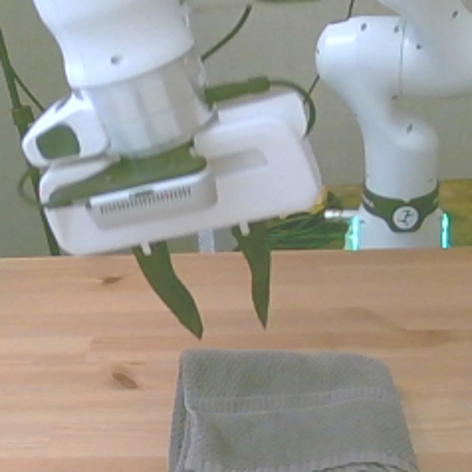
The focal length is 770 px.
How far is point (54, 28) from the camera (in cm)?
47.5
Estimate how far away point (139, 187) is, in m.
0.55
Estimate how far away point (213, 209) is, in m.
0.56
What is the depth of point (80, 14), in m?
0.46
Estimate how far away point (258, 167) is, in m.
0.54
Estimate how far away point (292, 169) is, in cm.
53.5
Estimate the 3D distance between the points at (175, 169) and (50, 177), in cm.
8.9
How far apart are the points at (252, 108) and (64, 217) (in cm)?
16.5
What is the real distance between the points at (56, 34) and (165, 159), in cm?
10.2
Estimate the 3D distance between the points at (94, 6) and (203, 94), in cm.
9.3
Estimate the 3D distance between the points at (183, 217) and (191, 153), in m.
0.05
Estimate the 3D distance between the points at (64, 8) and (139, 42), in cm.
4.7
